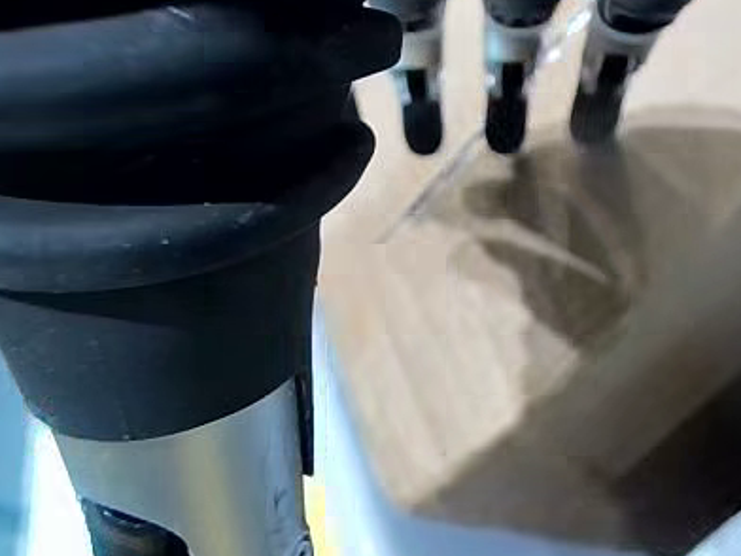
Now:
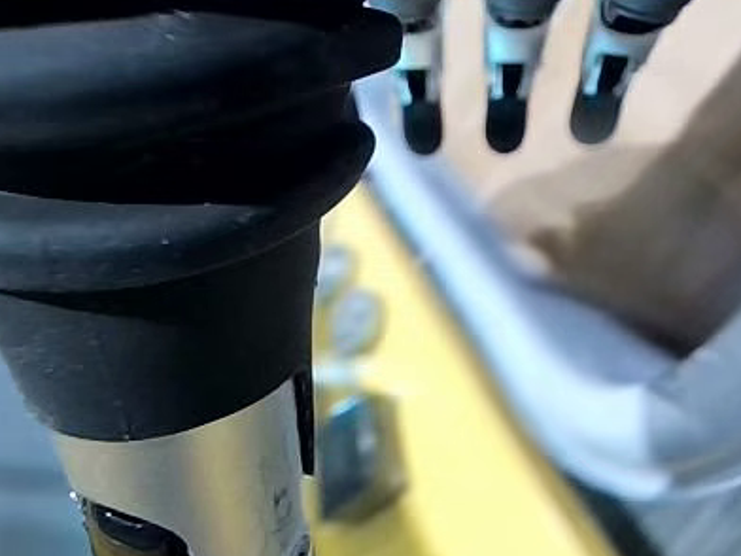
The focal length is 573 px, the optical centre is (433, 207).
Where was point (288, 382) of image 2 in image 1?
on the gripper
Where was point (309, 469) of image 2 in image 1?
on the gripper
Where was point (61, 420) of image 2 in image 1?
on the gripper
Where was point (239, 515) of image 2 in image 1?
on the gripper
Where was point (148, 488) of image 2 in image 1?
on the gripper
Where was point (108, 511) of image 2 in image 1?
on the gripper
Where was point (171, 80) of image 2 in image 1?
on the gripper
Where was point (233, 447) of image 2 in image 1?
on the gripper
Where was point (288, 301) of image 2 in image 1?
on the gripper
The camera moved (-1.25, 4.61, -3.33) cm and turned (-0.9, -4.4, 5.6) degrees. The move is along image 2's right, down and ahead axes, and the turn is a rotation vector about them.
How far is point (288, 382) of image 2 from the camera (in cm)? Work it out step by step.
In image 1: it moves with the camera, so can't triangulate
Depth: about 7.2 cm
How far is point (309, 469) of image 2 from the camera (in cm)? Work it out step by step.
In image 1: it moves with the camera, so can't triangulate
Depth: about 8.9 cm
